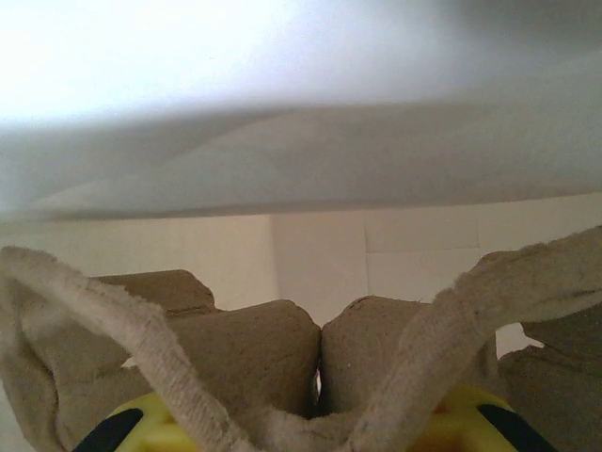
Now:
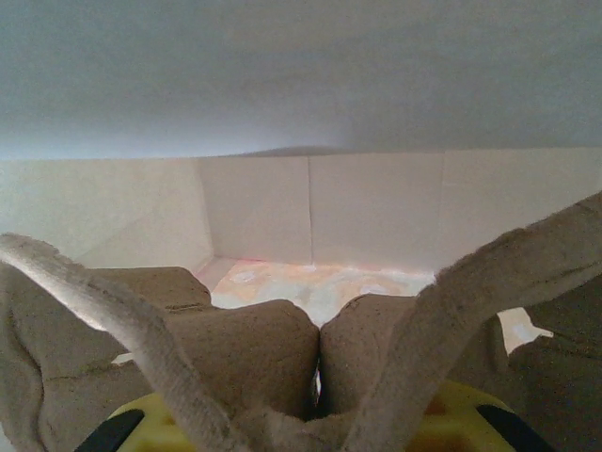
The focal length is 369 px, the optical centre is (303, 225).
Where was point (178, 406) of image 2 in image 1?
on the gripper
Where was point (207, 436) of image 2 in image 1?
on the gripper
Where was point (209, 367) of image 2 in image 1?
on the gripper
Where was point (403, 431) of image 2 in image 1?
on the gripper
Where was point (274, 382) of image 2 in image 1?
on the gripper
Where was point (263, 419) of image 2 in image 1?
on the gripper
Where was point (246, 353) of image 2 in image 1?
on the gripper
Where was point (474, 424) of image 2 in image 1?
on the gripper
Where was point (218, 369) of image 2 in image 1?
on the gripper
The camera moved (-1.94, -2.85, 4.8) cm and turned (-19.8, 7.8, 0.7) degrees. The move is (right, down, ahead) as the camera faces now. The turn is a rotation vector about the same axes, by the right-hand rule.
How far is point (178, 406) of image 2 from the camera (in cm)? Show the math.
In image 1: it moves with the camera, so can't triangulate
Depth ≈ 5.9 cm
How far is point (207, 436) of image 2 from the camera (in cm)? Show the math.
In image 1: it moves with the camera, so can't triangulate
Depth ≈ 5.8 cm
